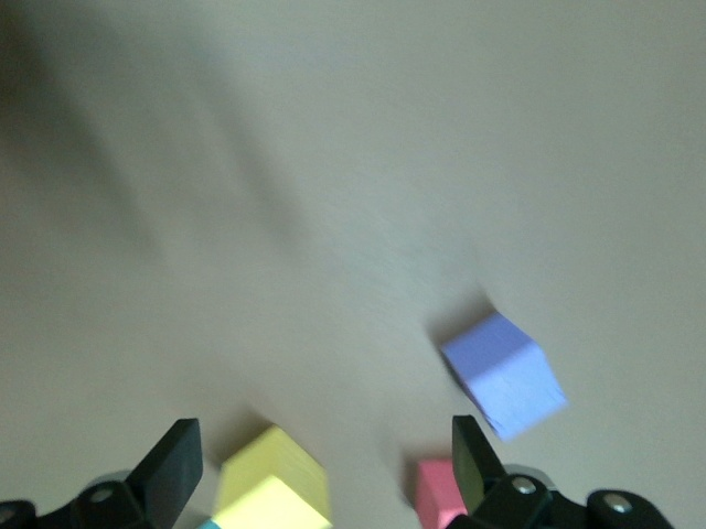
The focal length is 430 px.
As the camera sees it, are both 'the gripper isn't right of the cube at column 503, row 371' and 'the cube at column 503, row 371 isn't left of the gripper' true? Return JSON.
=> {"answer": "yes"}
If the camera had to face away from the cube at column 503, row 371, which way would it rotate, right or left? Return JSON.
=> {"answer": "left"}
